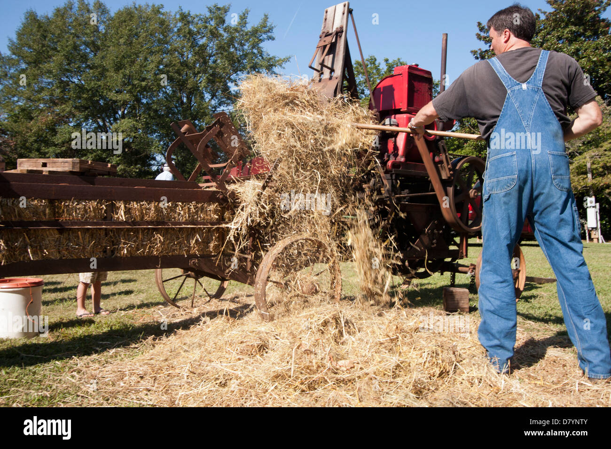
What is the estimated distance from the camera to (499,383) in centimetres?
264

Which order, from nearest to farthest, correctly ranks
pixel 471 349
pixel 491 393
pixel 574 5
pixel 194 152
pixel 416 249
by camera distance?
pixel 491 393, pixel 471 349, pixel 194 152, pixel 416 249, pixel 574 5

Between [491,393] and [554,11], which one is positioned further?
[554,11]

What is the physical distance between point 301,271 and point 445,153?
215cm

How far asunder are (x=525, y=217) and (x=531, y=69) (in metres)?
1.01

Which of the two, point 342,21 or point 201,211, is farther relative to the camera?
point 342,21

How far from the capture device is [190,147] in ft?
13.7

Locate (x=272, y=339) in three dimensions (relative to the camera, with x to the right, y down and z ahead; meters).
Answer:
(-0.26, 0.91, 3.20)

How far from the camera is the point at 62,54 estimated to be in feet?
72.9

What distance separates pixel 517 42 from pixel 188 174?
61.9ft

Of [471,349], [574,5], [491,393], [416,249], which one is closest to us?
[491,393]

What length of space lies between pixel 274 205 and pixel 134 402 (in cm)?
218

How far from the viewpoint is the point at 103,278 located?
210 inches

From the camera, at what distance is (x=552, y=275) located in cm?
806

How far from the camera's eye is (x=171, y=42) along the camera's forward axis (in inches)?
933

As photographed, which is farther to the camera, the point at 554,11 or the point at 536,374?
the point at 554,11

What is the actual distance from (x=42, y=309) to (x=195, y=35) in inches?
892

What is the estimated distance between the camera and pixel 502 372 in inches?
110

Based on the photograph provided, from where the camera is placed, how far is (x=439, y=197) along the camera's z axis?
4469mm

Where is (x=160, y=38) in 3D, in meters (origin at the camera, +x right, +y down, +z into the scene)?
(-8.45, -10.87, 23.62)

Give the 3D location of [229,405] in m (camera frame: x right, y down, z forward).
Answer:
(-0.48, 1.13, 2.52)

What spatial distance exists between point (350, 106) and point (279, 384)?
2.98m

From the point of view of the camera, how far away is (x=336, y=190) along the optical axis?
4.32 m
